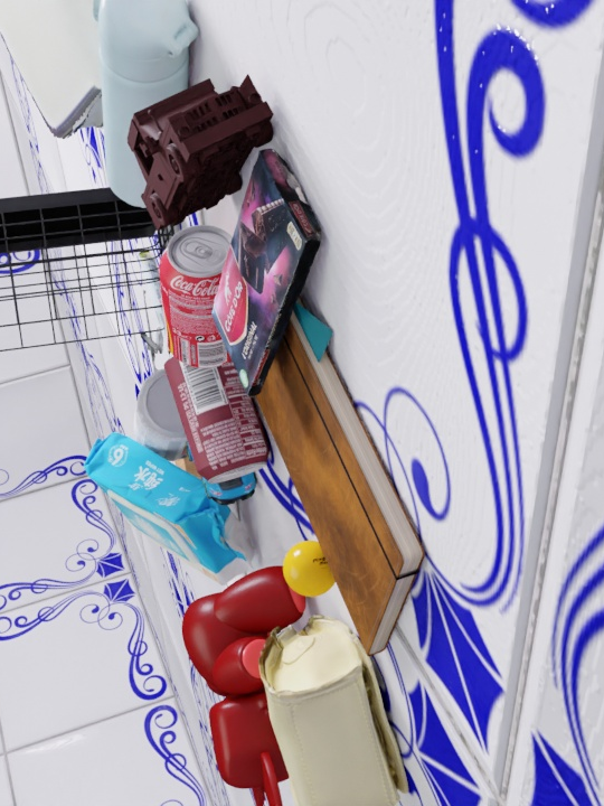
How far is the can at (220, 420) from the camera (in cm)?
86.0
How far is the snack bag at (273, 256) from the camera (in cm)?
63.8
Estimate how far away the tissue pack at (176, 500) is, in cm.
107.2
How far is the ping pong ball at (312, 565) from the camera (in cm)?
74.0
